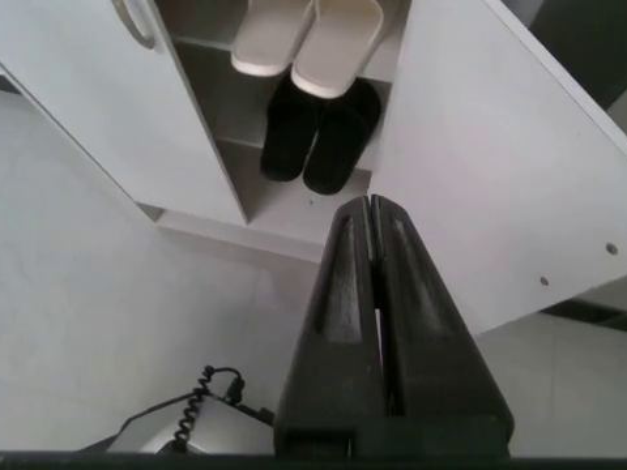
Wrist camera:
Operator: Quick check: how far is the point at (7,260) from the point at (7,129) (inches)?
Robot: 13.8 inches
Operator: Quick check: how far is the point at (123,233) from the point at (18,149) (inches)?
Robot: 14.9 inches
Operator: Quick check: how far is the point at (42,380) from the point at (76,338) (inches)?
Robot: 4.3 inches
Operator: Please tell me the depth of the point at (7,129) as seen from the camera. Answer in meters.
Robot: 1.137 meters
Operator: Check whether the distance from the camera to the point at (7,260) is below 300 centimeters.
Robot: Yes
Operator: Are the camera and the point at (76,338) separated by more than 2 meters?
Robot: No
